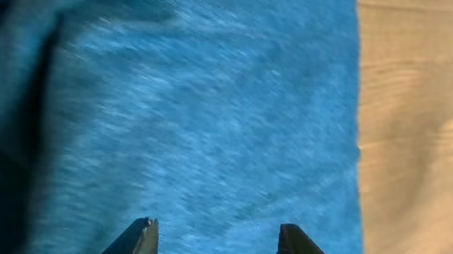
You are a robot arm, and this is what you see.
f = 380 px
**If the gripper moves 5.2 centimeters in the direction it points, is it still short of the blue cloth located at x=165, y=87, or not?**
Yes.

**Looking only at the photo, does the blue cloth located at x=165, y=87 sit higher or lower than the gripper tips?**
Higher.

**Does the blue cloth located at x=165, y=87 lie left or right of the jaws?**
left

